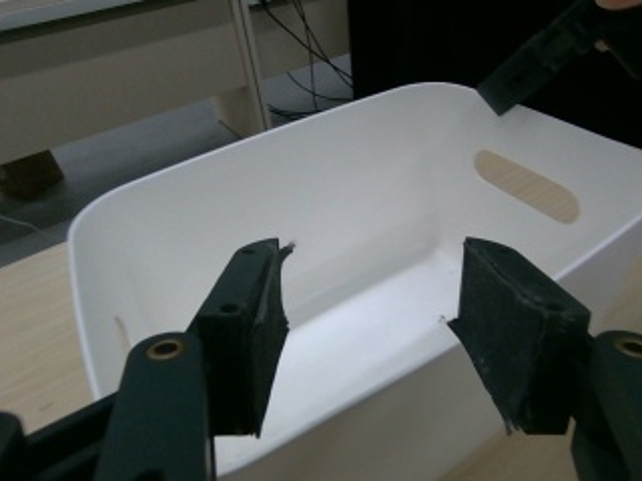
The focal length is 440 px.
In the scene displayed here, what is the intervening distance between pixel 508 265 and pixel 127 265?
247mm

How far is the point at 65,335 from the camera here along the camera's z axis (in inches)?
14.59

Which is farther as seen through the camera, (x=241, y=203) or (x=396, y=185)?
(x=396, y=185)

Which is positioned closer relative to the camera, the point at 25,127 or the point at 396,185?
the point at 396,185

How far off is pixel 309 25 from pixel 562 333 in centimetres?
177.7

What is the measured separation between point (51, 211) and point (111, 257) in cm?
178.1

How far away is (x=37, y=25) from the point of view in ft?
4.238

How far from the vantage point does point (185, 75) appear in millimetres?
1540

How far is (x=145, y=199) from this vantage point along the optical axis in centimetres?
27.2

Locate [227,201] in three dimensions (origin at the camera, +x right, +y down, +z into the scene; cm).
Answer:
(-6.2, -2.6, 29.5)

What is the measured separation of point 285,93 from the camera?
2.218 m

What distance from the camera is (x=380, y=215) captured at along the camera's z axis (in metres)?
0.355

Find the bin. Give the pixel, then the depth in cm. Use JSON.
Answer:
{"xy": [354, 171], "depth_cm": 32.9}

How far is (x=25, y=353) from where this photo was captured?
0.361m

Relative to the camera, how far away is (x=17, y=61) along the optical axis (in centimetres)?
131.1

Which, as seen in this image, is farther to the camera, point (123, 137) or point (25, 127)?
point (123, 137)

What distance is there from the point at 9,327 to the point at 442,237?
0.385m

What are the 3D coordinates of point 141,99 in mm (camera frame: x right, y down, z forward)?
(-618, -489, 1521)
